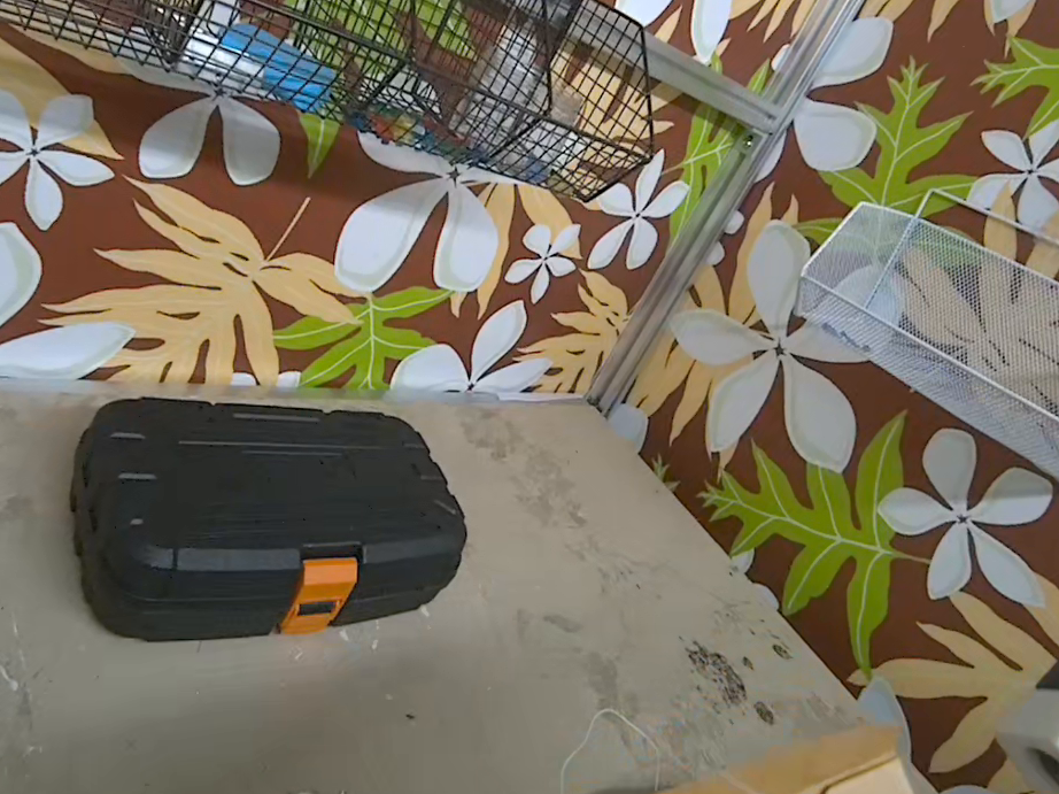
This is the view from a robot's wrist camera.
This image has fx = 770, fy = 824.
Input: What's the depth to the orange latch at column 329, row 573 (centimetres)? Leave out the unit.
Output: 44.6
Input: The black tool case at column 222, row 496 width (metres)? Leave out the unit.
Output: 0.136
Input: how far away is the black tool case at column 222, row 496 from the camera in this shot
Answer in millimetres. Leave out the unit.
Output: 436
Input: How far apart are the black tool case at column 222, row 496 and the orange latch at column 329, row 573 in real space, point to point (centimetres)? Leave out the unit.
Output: 7.4
